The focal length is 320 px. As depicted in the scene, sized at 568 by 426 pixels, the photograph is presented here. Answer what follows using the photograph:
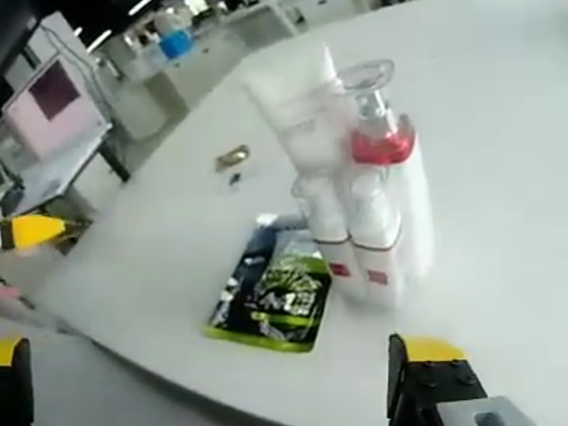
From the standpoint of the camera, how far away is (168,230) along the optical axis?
46.9 cm

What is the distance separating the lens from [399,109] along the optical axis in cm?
43.8

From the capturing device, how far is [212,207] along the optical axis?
0.464 metres

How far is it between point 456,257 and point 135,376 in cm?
33.1

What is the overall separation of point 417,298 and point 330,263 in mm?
83

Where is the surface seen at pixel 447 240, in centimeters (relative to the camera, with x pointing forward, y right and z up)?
(25.8, 14.8, -2.5)

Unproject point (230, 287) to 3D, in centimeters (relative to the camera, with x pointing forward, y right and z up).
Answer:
(32.4, -5.4, -7.8)

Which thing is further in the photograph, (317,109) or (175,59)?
(175,59)

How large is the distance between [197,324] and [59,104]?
0.710m

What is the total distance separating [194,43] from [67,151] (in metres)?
2.751

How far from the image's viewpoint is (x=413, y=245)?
20.8 centimetres

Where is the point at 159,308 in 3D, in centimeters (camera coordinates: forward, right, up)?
(34.5, -14.3, -11.6)

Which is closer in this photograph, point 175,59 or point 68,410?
point 68,410

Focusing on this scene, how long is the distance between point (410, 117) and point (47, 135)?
888 millimetres

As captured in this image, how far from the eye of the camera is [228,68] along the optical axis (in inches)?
101.59

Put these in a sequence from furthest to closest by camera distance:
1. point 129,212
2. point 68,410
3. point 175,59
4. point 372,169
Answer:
1. point 175,59
2. point 129,212
3. point 68,410
4. point 372,169

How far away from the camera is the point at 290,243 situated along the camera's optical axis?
33.5 cm

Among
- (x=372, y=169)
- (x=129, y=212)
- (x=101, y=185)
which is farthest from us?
(x=101, y=185)

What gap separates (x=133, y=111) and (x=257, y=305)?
3858mm

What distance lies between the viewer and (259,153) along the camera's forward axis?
0.525m

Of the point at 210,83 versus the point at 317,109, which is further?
the point at 210,83

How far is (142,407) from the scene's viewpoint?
248 millimetres

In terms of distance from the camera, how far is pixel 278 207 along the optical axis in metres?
0.396
